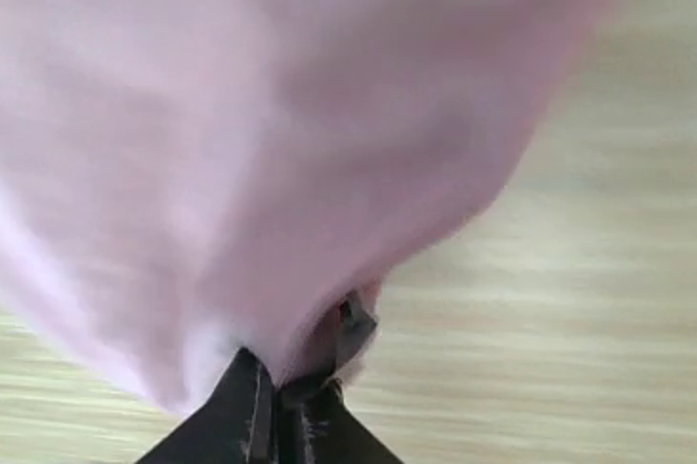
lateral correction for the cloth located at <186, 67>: Left.
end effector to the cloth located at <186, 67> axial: 4.9 cm.
